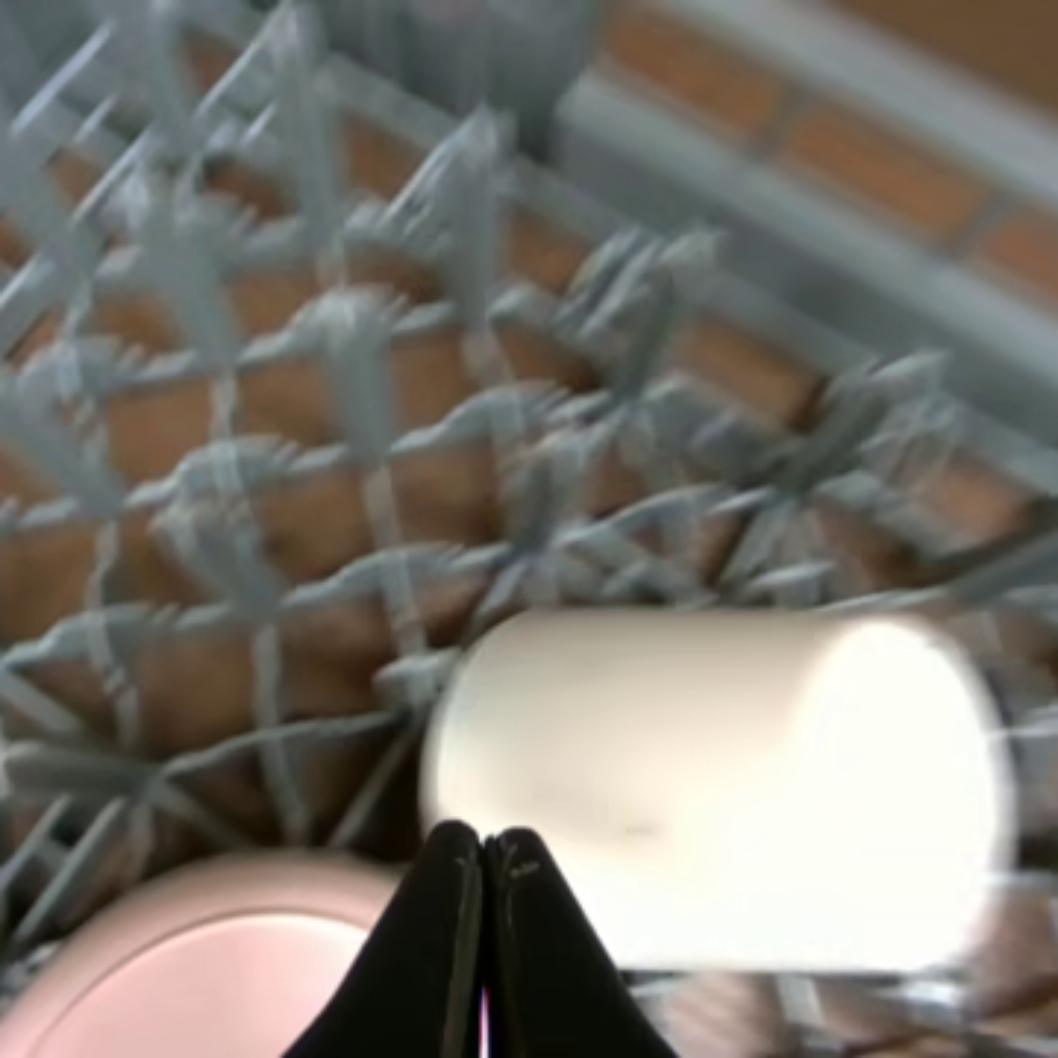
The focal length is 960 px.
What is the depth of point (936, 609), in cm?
26.3
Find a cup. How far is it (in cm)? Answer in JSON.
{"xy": [742, 759], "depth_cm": 15.3}
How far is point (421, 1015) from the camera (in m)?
0.059
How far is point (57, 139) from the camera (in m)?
0.286
